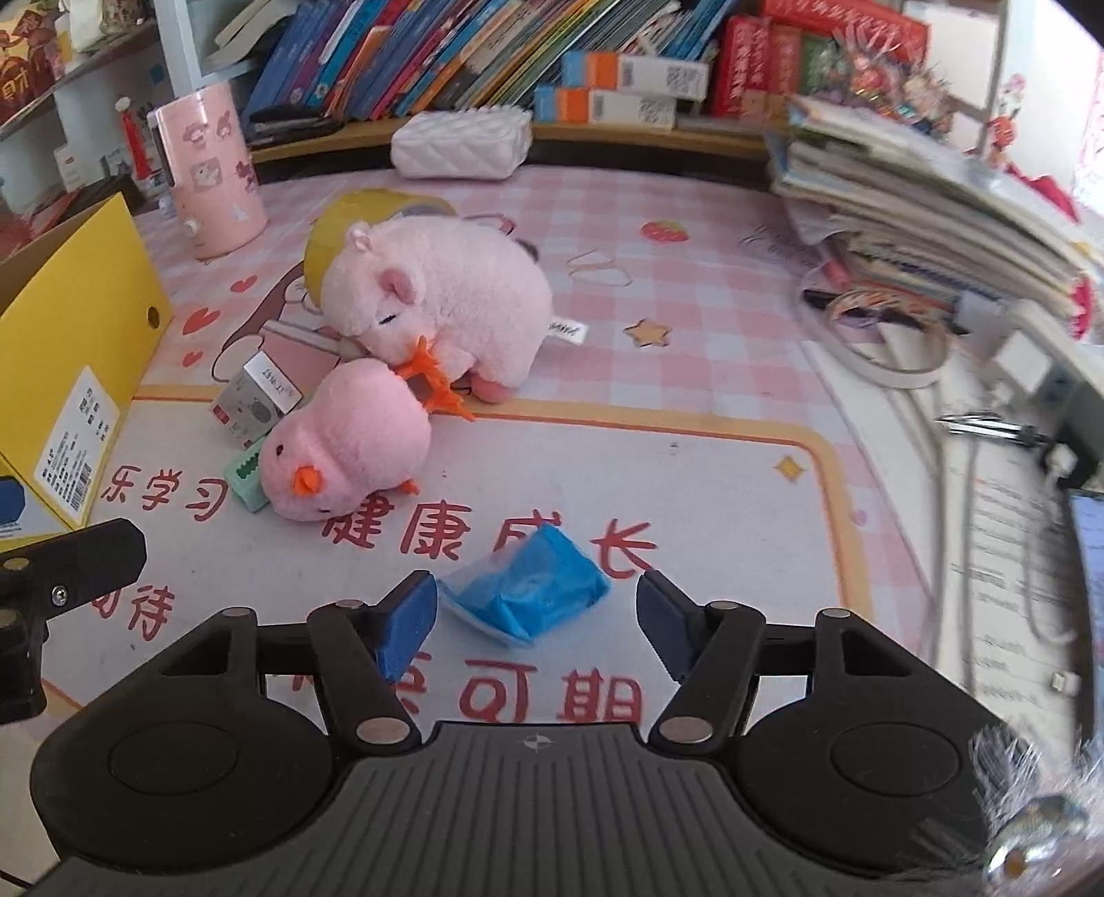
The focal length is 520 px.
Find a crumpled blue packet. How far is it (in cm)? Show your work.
Position in the image: (528, 587)
Edge pixels: (465, 621), (588, 557)
Span in pixels = sqrt((588 - 465)**2 + (621 - 557)**2) = 139 px
Actual span ~ 4.6 cm
Distance = focal length * actual span / span in pixels = 520 * 4.6 / 139 = 17.2 cm
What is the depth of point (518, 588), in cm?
16.0
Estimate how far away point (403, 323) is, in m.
0.193
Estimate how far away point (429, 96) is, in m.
0.497
